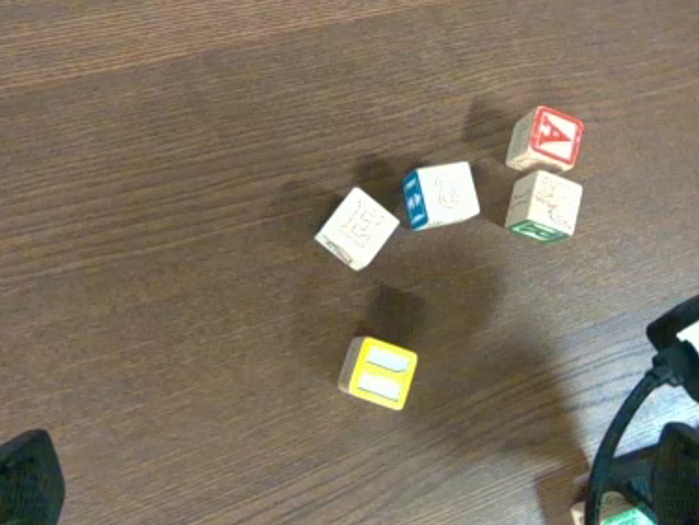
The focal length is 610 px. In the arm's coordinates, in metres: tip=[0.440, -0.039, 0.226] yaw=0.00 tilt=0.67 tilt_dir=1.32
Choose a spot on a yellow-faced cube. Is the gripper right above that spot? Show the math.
Yellow-faced cube: at (382, 365)
Going straight down, the gripper lands at: (270, 391)
Error right in the picture ≈ 0.054 m
Error up in the picture ≈ 0.015 m
Picture right, in the arm's axes = (cos(yaw), sin(yaw)) = (cos(0.00), sin(0.00)) = (1.000, 0.000)
Picture up, in the arm's axes = (-sin(yaw), cos(yaw)) = (0.000, 1.000)
Move = error right × picture right + error up × picture up = 0.054 × (1.000, 0.000) + 0.015 × (0.000, 1.000) = (0.054, 0.015) m
New position = tip + move = (0.440, -0.039) + (0.054, 0.015) = (0.494, -0.024) m
Length of the move = √(0.054² + 0.015²) = 0.056 m
Lined up (within 0.02 m)? 0.056 ≥ 0.02, so no
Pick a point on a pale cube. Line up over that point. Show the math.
Pale cube: at (356, 229)
Going straight down, the gripper lands at: (270, 391)
Error right in the picture ≈ 0.039 m
Error up in the picture ≈ 0.084 m
Picture right, in the arm's axes = (cos(yaw), sin(yaw)) = (cos(0.00), sin(0.00)) = (1.000, 0.000)
Picture up, in the arm's axes = (-sin(yaw), cos(yaw)) = (0.000, 1.000)
Move = error right × picture right + error up × picture up = 0.039 × (1.000, 0.000) + 0.084 × (0.000, 1.000) = (0.039, 0.084) m
New position = tip + move = (0.440, -0.039) + (0.039, 0.084) = (0.479, 0.045) m
Length of the move = √(0.039² + 0.084²) = 0.093 m
Already lined up (within 0.02 m)? 0.093 ≥ 0.02, so no
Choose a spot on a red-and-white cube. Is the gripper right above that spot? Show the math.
Red-and-white cube: at (547, 134)
Going straight down, the gripper lands at: (270, 391)
Error right in the picture ≈ 0.151 m
Error up in the picture ≈ 0.147 m
Picture right, in the arm's axes = (cos(yaw), sin(yaw)) = (cos(0.00), sin(0.00)) = (1.000, 0.000)
Picture up, in the arm's axes = (-sin(yaw), cos(yaw)) = (0.000, 1.000)
Move = error right × picture right + error up × picture up = 0.151 × (1.000, 0.000) + 0.147 × (0.000, 1.000) = (0.151, 0.147) m
New position = tip + move = (0.440, -0.039) + (0.151, 0.147) = (0.591, 0.108) m
Length of the move = √(0.151² + 0.147²) = 0.211 m
Lined up (within 0.02 m)? 0.211 ≥ 0.02, so no
